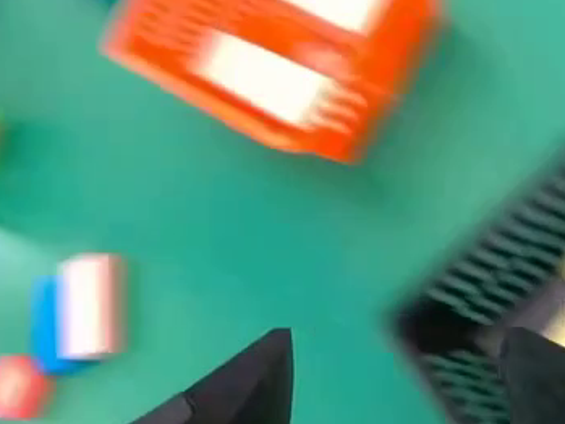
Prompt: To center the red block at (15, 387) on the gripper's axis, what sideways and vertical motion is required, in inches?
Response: 8.5in to the left, then 5.2in down

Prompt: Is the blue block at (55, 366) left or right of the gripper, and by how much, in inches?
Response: 7.3in to the left

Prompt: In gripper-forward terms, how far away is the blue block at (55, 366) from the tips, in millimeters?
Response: approximately 177mm

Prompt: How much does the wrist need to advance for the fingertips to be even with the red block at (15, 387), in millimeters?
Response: approximately 180mm

